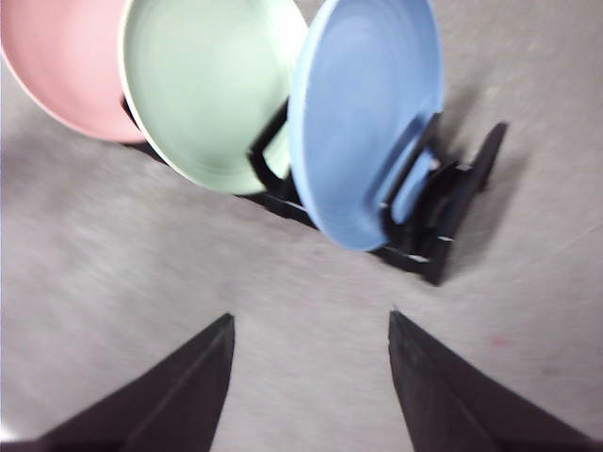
| axial distance tip to the green plate at 205,65 | 290 mm |
| left-right and up-down from the gripper axis to the green plate at 205,65 | Left by 90 mm and up by 67 mm |
| measured depth of the pink plate at 59,42 | 417 mm |
| TCP lateral offset to the blue plate at 367,91 | Right by 45 mm |
| measured depth of the blue plate at 367,91 | 327 mm |
| lateral correction for the pink plate at 59,42 | Left |
